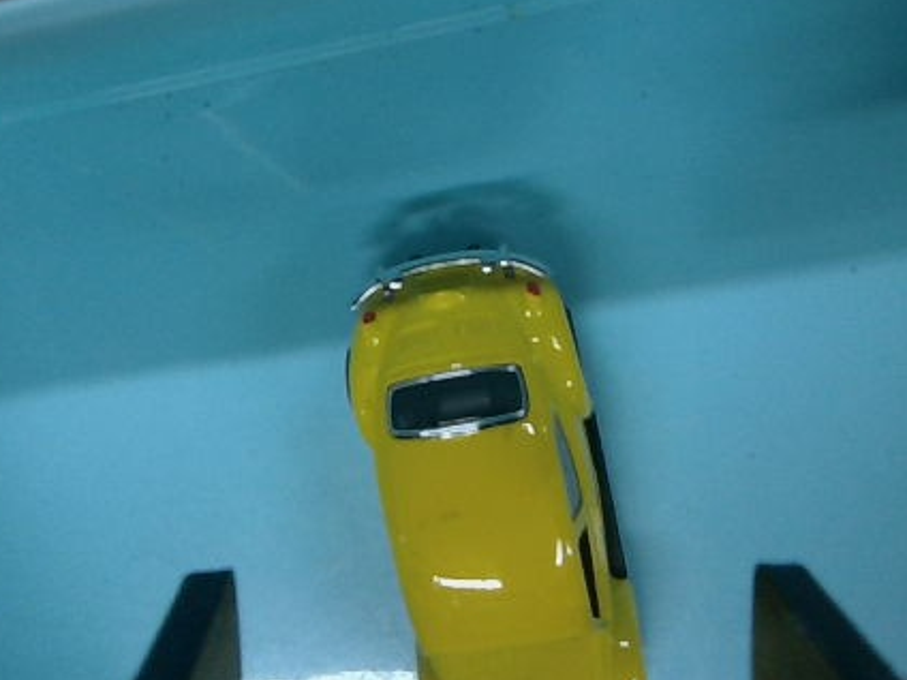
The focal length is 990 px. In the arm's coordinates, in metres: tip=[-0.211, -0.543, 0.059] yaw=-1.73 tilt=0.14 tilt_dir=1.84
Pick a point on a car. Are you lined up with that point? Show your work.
Car: pixel (467, 392)
Spot straight below the gripper: (498, 532)
Offset right in the image ≈ -0.006 m
Offset up in the image ≈ 0.025 m
Image right, in the arm's axes = (cos(yaw), sin(yaw)) = (cos(-1.73), sin(-1.73)) = (-0.159, -0.987)
Image up, in the arm's axes = (-sin(yaw), cos(yaw)) = (0.987, -0.159)
Move = offset right · image right + offset up · image up = -0.006 · (-0.159, -0.987) + 0.025 · (0.987, -0.159) = (0.026, 0.002) m
Target = tip + move = (-0.211, -0.543) + (0.026, 0.002) = (-0.185, -0.541) m
Distance to move = √(0.026² + 0.002²) = 0.026 m
Lined up (within 0.02 m)? 0.026 ≥ 0.02, so no
